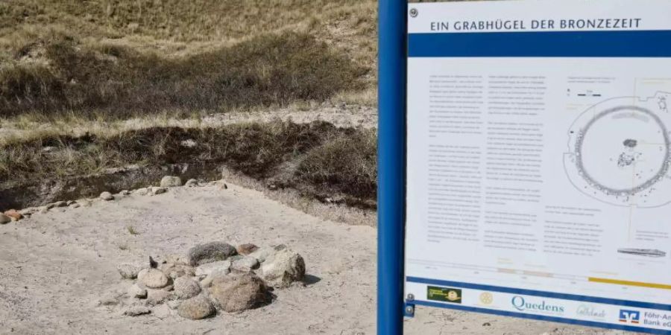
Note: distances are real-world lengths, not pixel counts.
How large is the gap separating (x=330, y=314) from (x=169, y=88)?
11.0 m

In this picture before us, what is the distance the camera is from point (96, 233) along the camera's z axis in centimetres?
632

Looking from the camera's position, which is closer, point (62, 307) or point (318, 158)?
point (62, 307)

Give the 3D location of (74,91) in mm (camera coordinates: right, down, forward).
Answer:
(-6156, -1800, 15414)

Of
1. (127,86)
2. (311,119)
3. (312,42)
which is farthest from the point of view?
(312,42)

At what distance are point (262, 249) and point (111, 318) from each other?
140cm

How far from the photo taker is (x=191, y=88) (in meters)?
14.4

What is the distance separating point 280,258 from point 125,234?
79.3 inches

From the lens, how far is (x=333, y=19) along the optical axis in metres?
21.3

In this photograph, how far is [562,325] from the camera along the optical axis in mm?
4324

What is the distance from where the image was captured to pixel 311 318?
4.52 metres

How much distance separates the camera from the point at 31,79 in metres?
16.5

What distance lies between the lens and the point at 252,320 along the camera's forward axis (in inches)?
177

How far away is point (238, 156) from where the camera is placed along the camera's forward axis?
28.1ft

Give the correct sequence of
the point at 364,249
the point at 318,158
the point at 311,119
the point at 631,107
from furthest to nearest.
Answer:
the point at 311,119
the point at 318,158
the point at 364,249
the point at 631,107

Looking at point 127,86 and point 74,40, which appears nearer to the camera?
point 127,86

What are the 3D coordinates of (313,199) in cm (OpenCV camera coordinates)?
(-23, 34, 691)

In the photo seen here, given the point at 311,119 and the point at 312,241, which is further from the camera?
the point at 311,119

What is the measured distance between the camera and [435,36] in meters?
2.49

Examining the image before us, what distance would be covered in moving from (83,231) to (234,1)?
87.1 ft

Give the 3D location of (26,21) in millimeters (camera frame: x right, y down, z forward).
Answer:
(-11557, -5479, 24469)

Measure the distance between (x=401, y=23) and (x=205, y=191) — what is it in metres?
5.33

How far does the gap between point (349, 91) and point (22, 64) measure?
9584 millimetres
